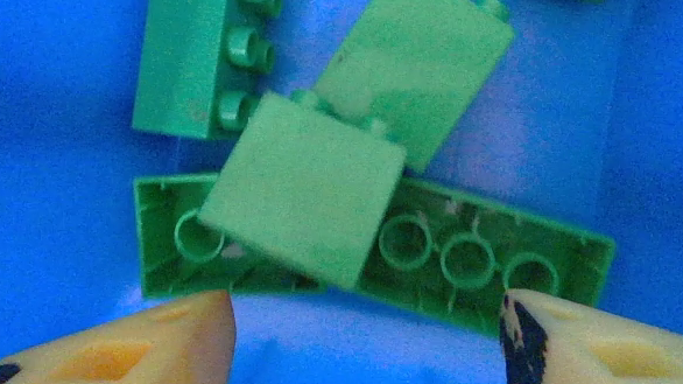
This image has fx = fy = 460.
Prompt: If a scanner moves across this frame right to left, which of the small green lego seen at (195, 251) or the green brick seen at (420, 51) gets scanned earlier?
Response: the green brick

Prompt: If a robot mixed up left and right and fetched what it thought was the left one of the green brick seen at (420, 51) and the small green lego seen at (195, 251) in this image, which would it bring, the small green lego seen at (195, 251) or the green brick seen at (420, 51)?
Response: the green brick

